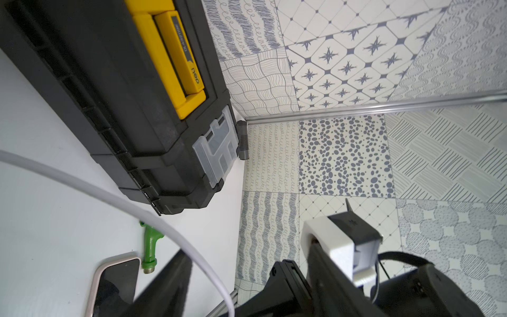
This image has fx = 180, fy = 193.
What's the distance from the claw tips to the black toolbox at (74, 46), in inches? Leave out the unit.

9.2

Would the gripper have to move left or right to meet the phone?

left

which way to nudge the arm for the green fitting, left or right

left

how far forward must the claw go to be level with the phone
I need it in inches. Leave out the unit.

4.8

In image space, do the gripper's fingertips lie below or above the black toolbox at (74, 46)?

below

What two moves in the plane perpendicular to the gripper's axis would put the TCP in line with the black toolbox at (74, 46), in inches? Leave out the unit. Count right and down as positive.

[-6.6, -3.8]

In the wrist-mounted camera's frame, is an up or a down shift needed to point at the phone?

down

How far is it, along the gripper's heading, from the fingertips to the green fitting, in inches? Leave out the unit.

7.5

